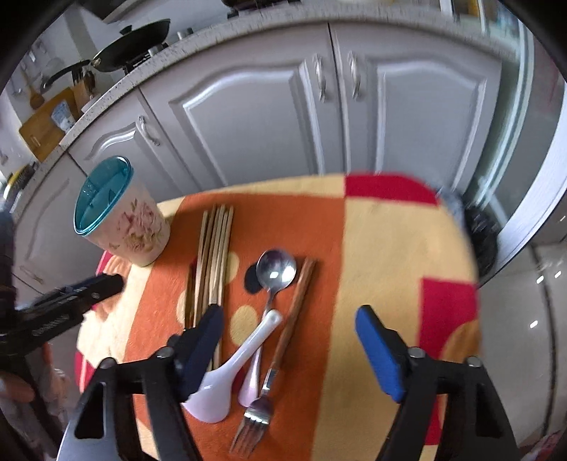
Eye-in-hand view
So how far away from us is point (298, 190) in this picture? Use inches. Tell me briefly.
11.1 in from the camera.

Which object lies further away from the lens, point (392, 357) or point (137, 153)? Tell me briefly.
Point (137, 153) is the more distant one.

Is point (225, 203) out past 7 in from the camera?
Yes

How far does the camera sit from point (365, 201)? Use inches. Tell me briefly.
The depth is 9.8 in.

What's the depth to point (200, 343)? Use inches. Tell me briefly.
Its depth is about 3.2 in.

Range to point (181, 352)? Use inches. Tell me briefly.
It's about 2.8 in away.

